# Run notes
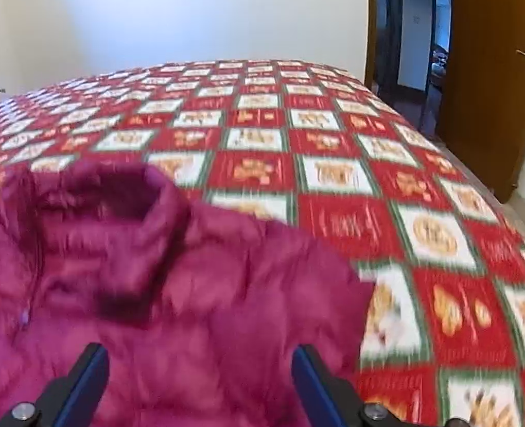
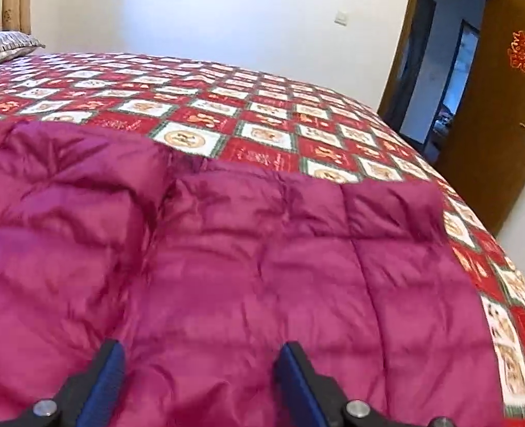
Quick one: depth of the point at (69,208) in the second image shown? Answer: 14.8 centimeters
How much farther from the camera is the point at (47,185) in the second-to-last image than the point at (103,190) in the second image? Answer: 10.1 centimeters
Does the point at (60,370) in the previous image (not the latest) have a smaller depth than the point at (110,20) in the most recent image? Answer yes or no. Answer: Yes
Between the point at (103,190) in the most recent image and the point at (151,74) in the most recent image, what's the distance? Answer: 72.6 centimeters
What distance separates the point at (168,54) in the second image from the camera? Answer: 191.6 centimeters
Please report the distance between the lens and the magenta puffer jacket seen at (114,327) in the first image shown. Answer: 16.2 centimeters
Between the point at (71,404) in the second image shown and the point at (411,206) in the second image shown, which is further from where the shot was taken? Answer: The point at (411,206) in the second image shown
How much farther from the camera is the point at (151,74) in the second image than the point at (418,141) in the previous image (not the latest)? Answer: 26.7 centimeters
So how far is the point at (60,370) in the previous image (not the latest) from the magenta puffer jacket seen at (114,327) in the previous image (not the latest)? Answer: 4.3 centimeters
